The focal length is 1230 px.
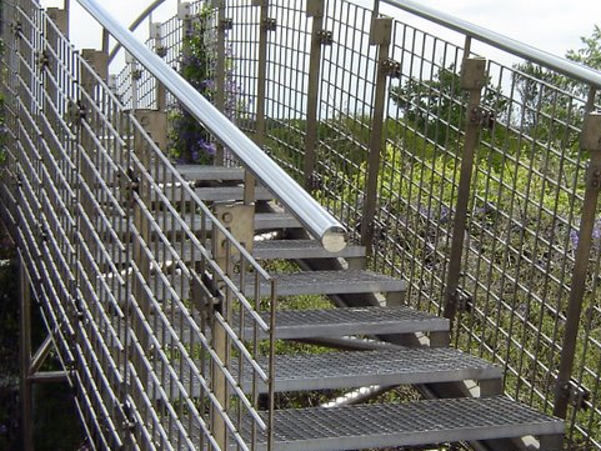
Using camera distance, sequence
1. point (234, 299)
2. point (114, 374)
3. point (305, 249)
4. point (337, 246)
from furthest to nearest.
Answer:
point (305, 249) → point (114, 374) → point (234, 299) → point (337, 246)

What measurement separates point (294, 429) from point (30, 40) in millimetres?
3058

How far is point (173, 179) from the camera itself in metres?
3.65

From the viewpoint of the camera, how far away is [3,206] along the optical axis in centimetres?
735

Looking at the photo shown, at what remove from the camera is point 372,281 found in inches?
210

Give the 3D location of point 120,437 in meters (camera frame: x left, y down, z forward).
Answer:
(0.64, 0.76, 4.43)

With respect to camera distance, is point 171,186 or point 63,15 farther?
point 63,15

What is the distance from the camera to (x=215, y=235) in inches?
129

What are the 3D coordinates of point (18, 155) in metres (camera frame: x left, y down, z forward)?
(1.53, -0.38, 6.74)

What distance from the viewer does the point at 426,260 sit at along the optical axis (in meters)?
5.53

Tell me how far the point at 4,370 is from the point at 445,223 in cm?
403

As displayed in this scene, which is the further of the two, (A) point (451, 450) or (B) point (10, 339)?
(B) point (10, 339)

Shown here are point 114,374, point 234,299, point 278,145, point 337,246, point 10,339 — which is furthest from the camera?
point 10,339

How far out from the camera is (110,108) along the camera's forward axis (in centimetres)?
451

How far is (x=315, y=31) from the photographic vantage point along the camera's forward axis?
20.2 ft

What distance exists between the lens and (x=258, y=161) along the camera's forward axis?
328 cm

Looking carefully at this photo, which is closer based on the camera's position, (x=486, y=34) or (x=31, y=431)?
(x=486, y=34)

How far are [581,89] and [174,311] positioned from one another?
74.7 inches

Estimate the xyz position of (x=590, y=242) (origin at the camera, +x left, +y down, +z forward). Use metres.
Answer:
(-1.05, 0.06, 4.42)

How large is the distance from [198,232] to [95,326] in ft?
3.71

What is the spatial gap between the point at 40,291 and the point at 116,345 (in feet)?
5.70

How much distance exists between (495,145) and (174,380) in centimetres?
208

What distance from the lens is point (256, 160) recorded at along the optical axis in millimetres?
3295
